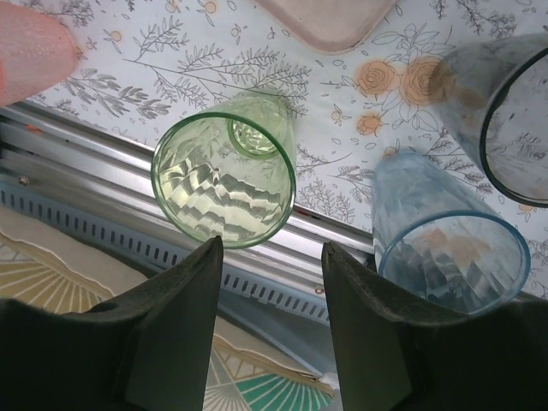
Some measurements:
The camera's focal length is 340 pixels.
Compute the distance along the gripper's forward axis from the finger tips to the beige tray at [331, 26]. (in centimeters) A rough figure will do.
20 centimeters
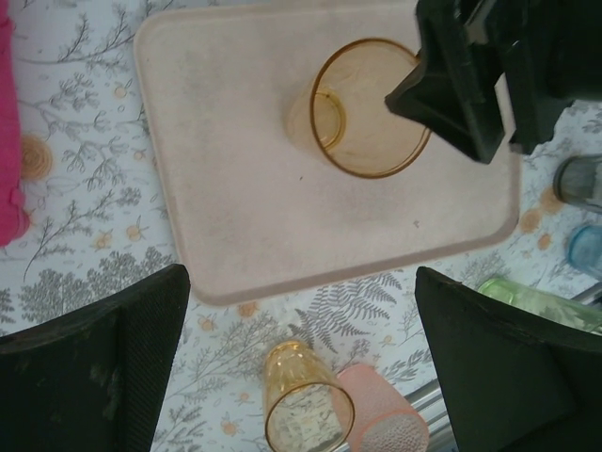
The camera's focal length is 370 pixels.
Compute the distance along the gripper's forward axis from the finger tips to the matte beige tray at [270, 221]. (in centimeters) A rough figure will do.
16 centimeters
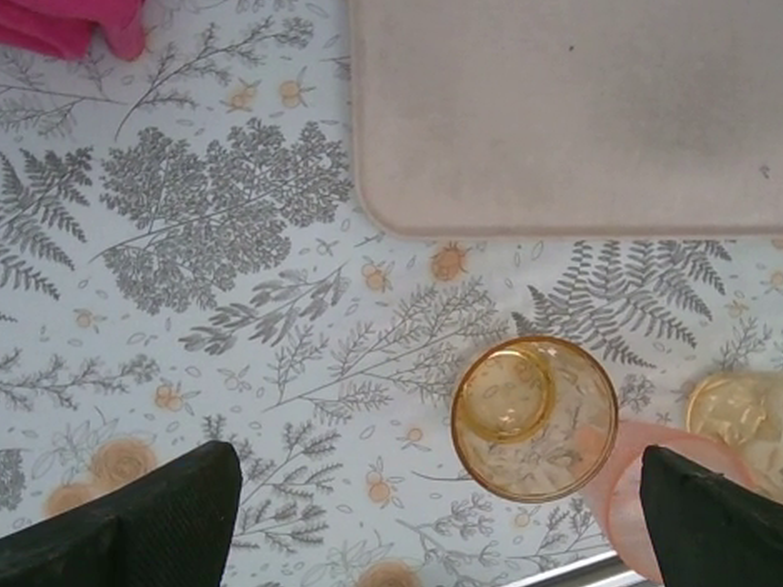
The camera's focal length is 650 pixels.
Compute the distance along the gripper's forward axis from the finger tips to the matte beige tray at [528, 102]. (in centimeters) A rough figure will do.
29 centimeters
